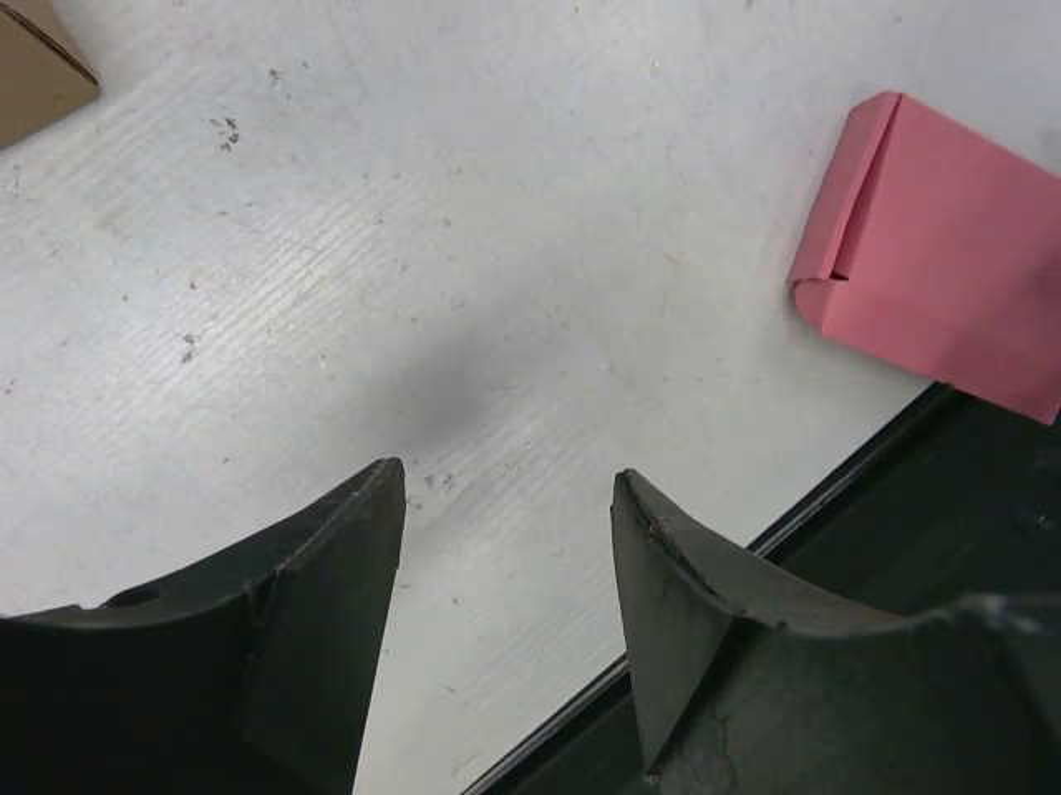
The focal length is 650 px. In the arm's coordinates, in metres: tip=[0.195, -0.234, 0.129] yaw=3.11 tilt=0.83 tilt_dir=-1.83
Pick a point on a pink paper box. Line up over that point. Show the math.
Pink paper box: at (925, 265)
Going straight down, the gripper lands at: (451, 423)
Error right in the picture ≈ 0.189 m
Error up in the picture ≈ 0.064 m
Picture right, in the arm's axes = (cos(yaw), sin(yaw)) = (cos(3.11), sin(3.11)) = (-1.000, 0.032)
Picture up, in the arm's axes = (-sin(yaw), cos(yaw)) = (-0.032, -1.000)
Move = error right * picture right + error up * picture up = 0.189 * (-1.000, 0.032) + 0.064 * (-0.032, -1.000) = (-0.191, -0.058) m
Goal = tip + move = (0.195, -0.234) + (-0.191, -0.058) = (0.004, -0.292) m
Length of the move = sqrt((-0.191)^2 + (-0.058)^2) = 0.200 m
Lined up before moving (within 0.02 m)? 0.200 >= 0.02, so no
